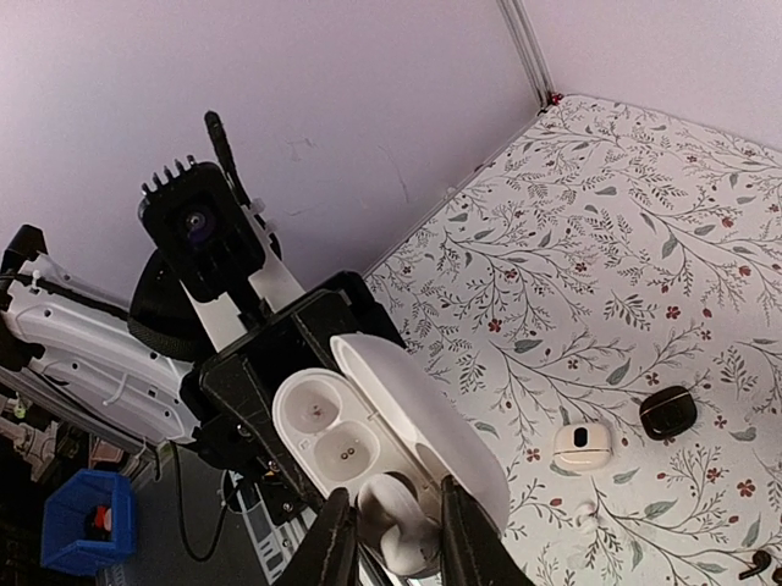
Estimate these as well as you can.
Q: Based on the wrist camera image, which vertical direction must the end effector shift to point directly at the white charging case @ x=381, y=418?
(a) down
(b) up
Answer: b
To aim straight at the white earbud @ x=411, y=542, how far up or down in the gripper's own frame should the gripper travel?
Answer: 0.4cm down
What side-to-side motion aligns the claw with the white charging case @ x=381, y=418?
Answer: 0.4cm to the left
Quick one: depth of the white earbud @ x=411, y=542?
(a) 8.6cm
(b) 2.9cm
(c) 6.0cm
(d) 4.1cm
Answer: a
